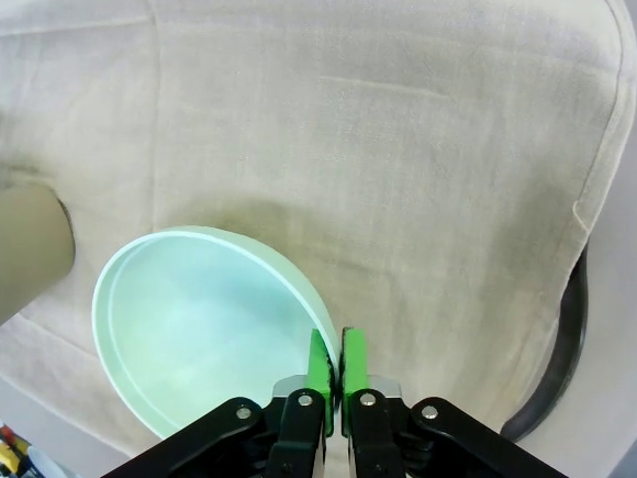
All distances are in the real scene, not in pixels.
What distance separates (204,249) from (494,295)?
13.1cm

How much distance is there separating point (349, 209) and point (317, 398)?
0.090 m

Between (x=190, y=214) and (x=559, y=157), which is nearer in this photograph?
(x=559, y=157)

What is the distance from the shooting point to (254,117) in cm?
16.9

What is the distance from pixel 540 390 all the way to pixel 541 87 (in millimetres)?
133

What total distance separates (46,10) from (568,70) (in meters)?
0.269

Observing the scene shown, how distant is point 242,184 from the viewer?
17.9 cm

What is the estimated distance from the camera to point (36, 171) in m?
0.202

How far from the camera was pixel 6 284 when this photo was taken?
0.155 metres

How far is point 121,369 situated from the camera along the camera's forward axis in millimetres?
169

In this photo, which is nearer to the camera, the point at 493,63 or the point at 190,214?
the point at 493,63

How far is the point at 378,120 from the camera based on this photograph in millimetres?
160

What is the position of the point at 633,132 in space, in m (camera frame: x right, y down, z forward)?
(0.145, -0.050, 0.138)

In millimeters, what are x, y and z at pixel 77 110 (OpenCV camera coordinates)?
(-134, -71, 185)

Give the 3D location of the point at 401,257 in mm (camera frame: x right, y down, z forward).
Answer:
(37, 8, 175)

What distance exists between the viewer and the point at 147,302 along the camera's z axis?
0.552 ft

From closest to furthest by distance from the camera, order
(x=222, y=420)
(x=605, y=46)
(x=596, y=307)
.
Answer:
1. (x=222, y=420)
2. (x=605, y=46)
3. (x=596, y=307)

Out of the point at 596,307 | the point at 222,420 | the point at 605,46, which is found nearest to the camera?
the point at 222,420

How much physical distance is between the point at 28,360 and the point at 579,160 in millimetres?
383

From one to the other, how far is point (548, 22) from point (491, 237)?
98mm

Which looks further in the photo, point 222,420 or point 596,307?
point 596,307

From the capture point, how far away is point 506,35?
0.437 feet

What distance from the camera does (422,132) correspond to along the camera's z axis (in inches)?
6.21
